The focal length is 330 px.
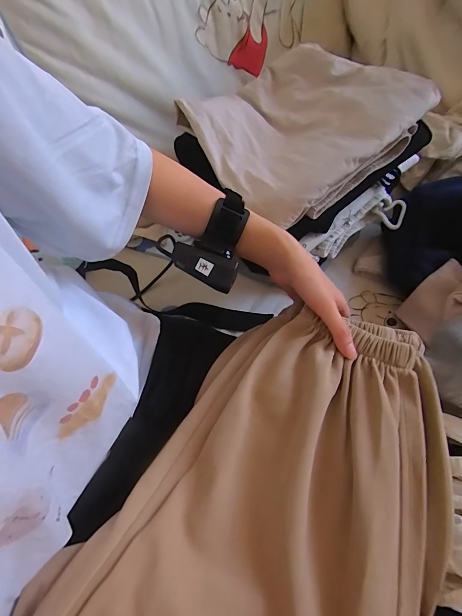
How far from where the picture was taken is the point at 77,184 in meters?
0.251

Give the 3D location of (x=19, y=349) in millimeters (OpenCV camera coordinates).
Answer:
(-117, 23, 181)

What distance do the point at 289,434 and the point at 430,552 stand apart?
0.500 feet

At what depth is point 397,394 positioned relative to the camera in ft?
1.038

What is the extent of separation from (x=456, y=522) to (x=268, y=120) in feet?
1.610

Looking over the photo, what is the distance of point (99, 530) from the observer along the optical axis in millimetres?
280

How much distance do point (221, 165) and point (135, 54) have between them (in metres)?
0.209

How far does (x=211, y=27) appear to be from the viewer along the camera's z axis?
1.651ft

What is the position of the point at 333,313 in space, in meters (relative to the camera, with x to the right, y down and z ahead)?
(0.104, 0.006, 0.335)

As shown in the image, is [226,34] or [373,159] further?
[226,34]

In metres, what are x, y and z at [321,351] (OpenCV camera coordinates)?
(0.093, 0.045, 0.336)

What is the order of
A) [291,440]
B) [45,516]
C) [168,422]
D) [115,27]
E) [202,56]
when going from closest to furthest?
[45,516], [291,440], [168,422], [115,27], [202,56]

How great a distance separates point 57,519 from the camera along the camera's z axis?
0.241 meters

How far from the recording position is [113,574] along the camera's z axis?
260 millimetres

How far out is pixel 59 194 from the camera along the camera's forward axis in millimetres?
236

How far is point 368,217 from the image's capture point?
1.674 ft

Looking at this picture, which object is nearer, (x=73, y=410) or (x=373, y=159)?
(x=73, y=410)

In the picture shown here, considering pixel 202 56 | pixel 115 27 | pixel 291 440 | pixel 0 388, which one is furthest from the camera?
pixel 202 56

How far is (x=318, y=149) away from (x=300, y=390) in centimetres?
27.6

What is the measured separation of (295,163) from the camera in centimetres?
38.5

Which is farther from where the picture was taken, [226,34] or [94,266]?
[226,34]

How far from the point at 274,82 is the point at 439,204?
0.286 metres

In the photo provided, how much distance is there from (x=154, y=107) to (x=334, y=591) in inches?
23.39
